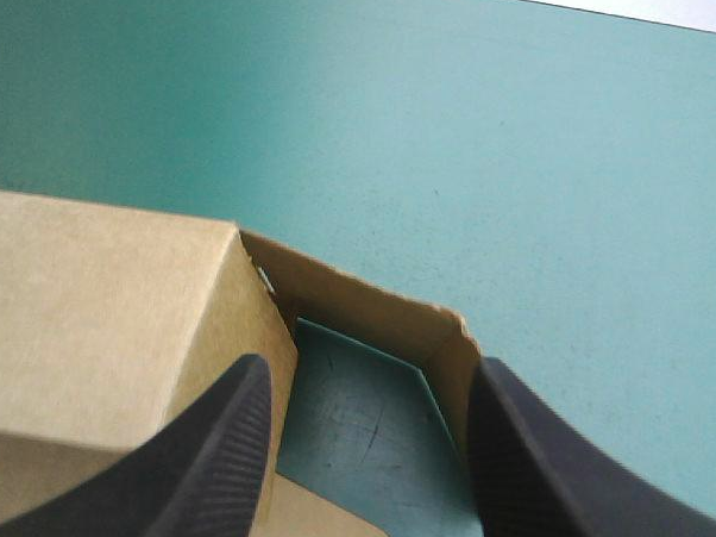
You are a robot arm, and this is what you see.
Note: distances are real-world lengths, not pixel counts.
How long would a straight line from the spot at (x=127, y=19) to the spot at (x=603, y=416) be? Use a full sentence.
The real-world distance between the spot at (x=127, y=19) and the spot at (x=603, y=416) is approximately 50.8cm.
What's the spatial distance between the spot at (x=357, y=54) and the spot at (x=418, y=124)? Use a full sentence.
A straight line from the spot at (x=357, y=54) to the spot at (x=418, y=124) would be 9.0cm long.
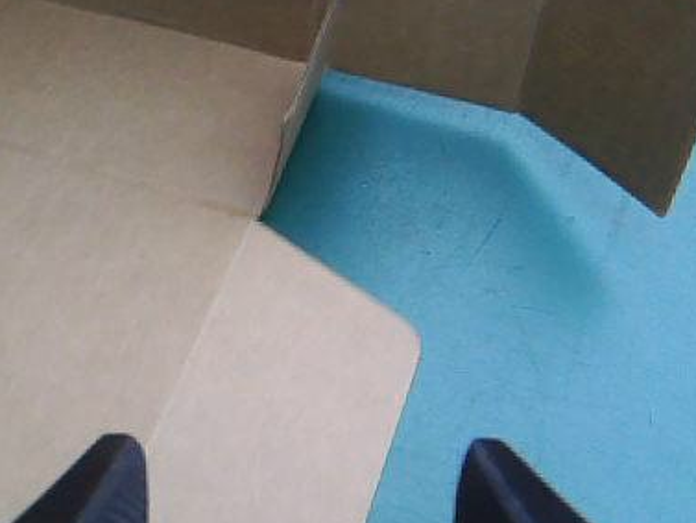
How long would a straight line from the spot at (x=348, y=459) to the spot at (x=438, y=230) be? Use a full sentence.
The real-world distance between the spot at (x=348, y=459) and the spot at (x=438, y=230) is approximately 12.4cm.
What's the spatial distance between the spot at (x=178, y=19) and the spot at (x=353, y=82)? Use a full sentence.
A straight line from the spot at (x=178, y=19) to the spot at (x=353, y=82) would be 10.1cm long.
